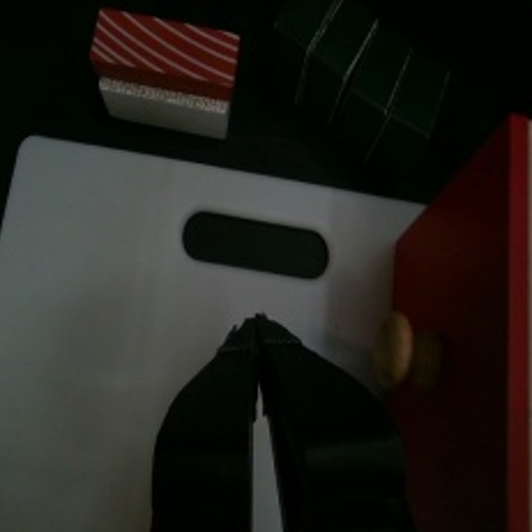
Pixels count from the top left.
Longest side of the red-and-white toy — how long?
0.081 metres.
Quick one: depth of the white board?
0.201 metres.
